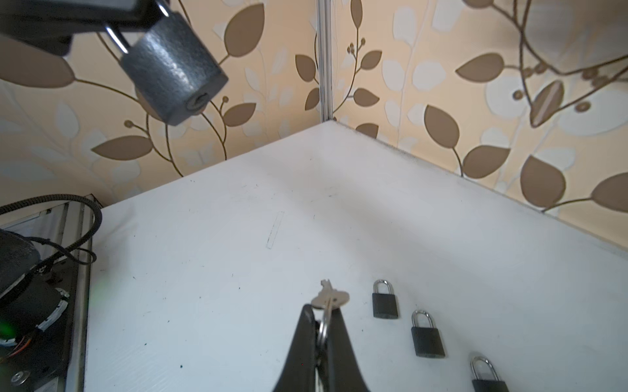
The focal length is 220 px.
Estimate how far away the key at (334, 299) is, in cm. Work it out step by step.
True span ≈ 1.1 cm
Edge pixels: (319, 293), (343, 304)
Span in pixels = √((343 − 319)² + (304 − 293)²) = 26 px
Distance = focal length × true span ÷ span in pixels = 220 × 1.1 ÷ 26 = 9.3 cm
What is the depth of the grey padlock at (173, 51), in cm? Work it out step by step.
True span ≈ 3.0 cm
Edge pixels: (133, 82), (196, 35)
Span in pixels = √((196 − 133)² + (82 − 35)²) = 79 px
Distance = focal length × true span ÷ span in pixels = 220 × 3.0 ÷ 79 = 8.4 cm
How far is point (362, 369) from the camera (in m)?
0.258
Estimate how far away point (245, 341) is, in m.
0.285
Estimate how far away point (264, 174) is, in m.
0.574
